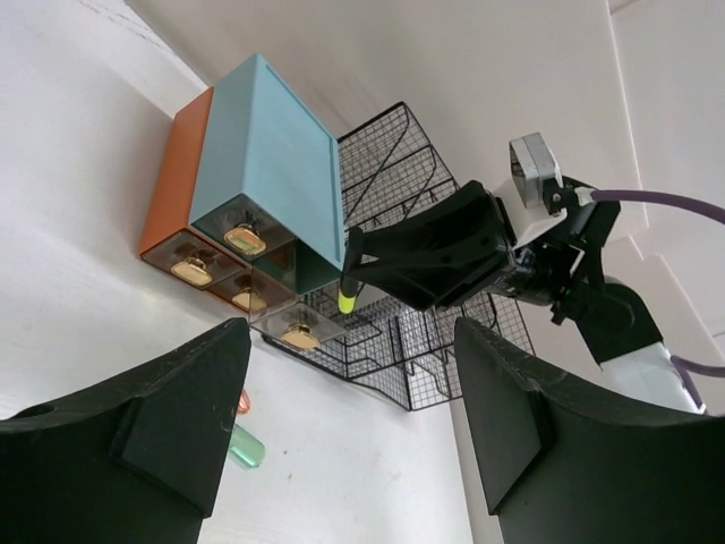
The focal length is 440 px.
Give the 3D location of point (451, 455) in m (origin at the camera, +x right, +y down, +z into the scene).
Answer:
(0.183, 0.375, 0.939)

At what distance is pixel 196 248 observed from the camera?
0.430m

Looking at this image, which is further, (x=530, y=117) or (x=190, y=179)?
(x=530, y=117)

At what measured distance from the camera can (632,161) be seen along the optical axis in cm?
85.0

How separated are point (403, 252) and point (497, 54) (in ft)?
1.524

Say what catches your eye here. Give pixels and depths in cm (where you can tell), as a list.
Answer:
- clear open drawer [297,329]
- drawer box [265,154]: 43.9 cm

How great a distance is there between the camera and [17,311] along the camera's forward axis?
331 mm

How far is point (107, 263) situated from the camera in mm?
410

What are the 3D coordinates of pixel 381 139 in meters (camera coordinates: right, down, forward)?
(0.027, -0.234, 0.751)

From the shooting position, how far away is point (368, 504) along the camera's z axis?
619 mm

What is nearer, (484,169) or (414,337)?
(484,169)

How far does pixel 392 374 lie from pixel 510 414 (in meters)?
0.760

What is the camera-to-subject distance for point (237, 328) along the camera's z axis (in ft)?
0.459

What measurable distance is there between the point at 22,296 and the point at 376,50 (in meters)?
0.558

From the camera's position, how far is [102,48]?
0.506 meters

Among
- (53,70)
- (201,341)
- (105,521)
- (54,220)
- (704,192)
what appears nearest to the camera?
(105,521)

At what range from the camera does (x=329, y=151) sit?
0.589 m

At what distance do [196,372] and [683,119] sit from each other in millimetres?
961
